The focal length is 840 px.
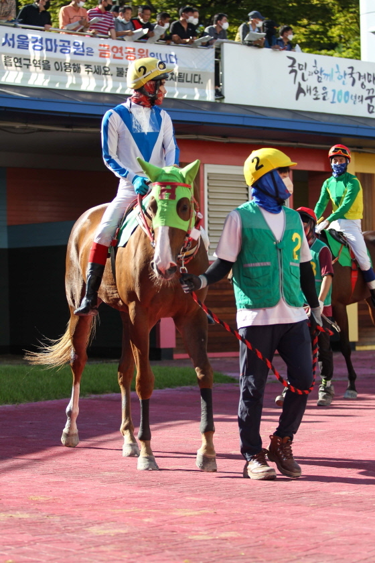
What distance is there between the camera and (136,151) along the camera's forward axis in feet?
23.7

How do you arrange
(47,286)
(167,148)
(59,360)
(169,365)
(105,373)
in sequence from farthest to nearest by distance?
1. (47,286)
2. (169,365)
3. (105,373)
4. (59,360)
5. (167,148)

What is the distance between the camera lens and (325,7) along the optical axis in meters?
32.1

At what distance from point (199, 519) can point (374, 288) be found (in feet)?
24.7

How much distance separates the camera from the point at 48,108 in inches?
551

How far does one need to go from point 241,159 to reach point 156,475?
39.0ft

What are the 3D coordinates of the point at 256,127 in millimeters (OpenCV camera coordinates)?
(1339, -2968, 16297)

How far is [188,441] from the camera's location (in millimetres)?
7723

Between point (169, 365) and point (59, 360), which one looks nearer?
point (59, 360)

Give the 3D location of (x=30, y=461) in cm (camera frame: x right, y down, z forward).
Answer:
(-125, 143, 671)

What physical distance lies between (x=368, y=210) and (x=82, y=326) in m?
12.3

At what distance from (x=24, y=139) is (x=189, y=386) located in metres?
7.58

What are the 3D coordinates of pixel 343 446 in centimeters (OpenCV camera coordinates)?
(135, 143, 733)

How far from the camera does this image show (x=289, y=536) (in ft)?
14.3

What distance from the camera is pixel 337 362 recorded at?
16.4 metres

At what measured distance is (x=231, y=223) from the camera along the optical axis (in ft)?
19.6

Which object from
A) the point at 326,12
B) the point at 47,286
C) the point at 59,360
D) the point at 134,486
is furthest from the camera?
the point at 326,12

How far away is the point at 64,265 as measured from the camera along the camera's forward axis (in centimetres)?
1789

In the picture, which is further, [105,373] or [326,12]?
[326,12]

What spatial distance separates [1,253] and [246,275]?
14.4 m

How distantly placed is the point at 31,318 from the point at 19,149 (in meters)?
3.78

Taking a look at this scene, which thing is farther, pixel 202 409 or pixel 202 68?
pixel 202 68

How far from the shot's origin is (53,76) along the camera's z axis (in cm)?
1435
